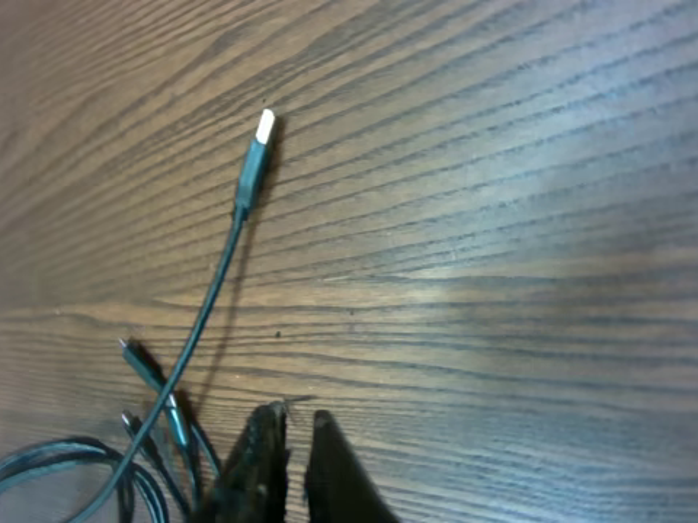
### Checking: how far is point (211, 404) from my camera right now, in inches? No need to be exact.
I'd say 9 inches.

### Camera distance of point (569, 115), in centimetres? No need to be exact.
Approximately 16 centimetres.

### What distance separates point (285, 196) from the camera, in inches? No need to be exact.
Approximately 8 inches.

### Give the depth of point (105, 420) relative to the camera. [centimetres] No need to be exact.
Close to 28 centimetres.

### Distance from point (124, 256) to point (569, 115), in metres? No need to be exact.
About 0.22 metres, straight-line.

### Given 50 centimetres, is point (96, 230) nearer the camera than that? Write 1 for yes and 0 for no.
1

